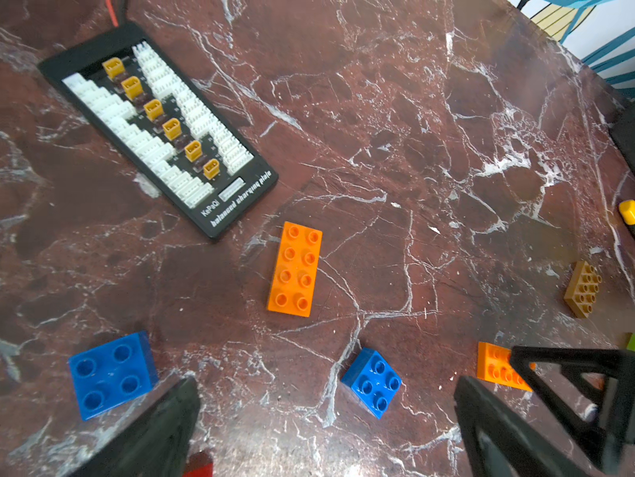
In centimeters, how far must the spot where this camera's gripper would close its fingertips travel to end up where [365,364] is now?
11.3

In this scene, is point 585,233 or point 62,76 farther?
point 585,233

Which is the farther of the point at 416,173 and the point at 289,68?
the point at 416,173

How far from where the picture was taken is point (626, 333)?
34.8cm

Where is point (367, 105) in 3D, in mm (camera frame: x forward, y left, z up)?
(271, -52, 127)

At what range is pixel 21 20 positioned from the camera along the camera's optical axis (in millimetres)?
183

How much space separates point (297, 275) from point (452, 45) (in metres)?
0.354

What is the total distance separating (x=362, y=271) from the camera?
23.2 centimetres

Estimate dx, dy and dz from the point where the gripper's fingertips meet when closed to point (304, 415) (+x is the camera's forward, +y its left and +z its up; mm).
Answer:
(97, 12, -69)

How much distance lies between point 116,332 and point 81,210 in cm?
7.5

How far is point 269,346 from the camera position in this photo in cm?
19.4

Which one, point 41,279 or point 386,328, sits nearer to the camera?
point 41,279

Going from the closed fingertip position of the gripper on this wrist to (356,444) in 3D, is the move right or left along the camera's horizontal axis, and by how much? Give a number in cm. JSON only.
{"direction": "right", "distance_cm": 2.7}

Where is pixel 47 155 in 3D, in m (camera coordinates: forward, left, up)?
(0.173, 0.170, 0.049)

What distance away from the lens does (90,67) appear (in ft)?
0.573

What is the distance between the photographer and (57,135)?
0.579ft

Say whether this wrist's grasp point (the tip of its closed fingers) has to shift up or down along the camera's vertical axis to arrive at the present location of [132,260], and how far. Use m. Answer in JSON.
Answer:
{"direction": "up", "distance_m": 0.037}

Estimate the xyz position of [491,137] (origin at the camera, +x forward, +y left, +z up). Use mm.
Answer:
(331, -221, 120)

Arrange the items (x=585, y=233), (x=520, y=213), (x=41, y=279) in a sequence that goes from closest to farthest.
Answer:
(x=41, y=279)
(x=520, y=213)
(x=585, y=233)

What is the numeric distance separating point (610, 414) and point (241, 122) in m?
0.302

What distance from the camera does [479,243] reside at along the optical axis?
0.286 meters

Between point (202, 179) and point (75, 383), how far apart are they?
125mm

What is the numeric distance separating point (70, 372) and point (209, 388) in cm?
7.6

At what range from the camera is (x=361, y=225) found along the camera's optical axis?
24.0cm

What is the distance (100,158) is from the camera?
0.182 m

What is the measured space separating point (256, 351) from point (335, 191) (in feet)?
0.451

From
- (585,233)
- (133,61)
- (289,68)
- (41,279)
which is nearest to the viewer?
(41,279)
